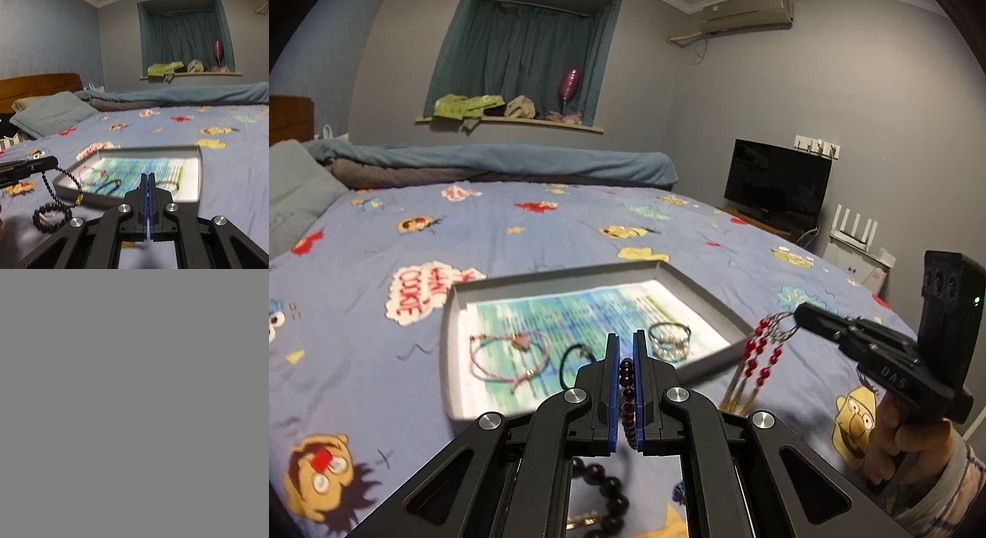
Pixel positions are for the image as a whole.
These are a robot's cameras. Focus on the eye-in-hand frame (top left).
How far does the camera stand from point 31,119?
0.828m

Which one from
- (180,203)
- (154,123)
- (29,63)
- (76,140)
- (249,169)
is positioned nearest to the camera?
(180,203)

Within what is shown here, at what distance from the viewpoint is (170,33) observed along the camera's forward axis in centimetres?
241.9

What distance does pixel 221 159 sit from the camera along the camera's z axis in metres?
0.313

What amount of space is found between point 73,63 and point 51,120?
128.2cm

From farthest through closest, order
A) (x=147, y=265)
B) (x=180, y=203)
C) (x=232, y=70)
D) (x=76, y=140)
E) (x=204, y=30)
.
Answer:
(x=204, y=30) → (x=232, y=70) → (x=76, y=140) → (x=180, y=203) → (x=147, y=265)

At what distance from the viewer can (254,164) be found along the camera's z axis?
24.9cm

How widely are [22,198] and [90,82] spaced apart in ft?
7.028

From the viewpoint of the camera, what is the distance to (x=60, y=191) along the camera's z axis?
0.273m

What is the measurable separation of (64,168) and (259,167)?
0.510 meters

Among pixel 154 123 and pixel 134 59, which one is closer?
pixel 154 123

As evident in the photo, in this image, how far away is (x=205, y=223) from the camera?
64mm

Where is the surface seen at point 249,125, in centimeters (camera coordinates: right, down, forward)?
(47.5, -4.6, 49.6)

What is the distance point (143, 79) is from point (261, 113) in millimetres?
1959

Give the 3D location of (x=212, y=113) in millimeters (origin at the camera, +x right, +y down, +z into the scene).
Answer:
(456, -131, 800)

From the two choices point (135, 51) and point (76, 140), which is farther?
point (135, 51)

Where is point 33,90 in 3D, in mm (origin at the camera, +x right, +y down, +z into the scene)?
(-984, -437, 1197)

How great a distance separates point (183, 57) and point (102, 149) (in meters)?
2.731

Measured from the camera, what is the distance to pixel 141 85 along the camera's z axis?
2374 mm

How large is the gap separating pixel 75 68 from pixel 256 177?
7.158 feet

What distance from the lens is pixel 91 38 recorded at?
2.102 metres

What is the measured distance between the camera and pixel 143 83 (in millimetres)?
2352

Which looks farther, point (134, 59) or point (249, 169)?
point (134, 59)
